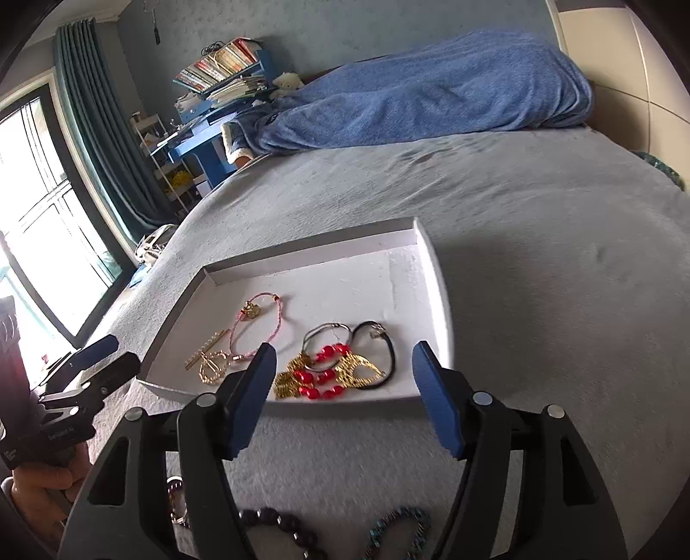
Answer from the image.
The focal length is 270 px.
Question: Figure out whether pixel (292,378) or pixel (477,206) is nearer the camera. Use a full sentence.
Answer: Of pixel (477,206) and pixel (292,378), the lower depth value goes to pixel (292,378).

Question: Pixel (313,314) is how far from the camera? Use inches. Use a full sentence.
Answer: Pixel (313,314) is at a depth of 9.9 in.

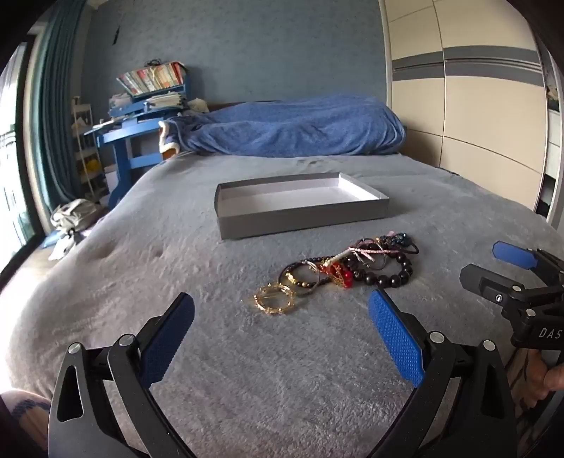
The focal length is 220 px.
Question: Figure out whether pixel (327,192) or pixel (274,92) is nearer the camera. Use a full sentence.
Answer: Of pixel (274,92) and pixel (327,192), the lower depth value goes to pixel (327,192).

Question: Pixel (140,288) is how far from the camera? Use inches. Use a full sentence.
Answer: Pixel (140,288) is at a depth of 8.1 in.

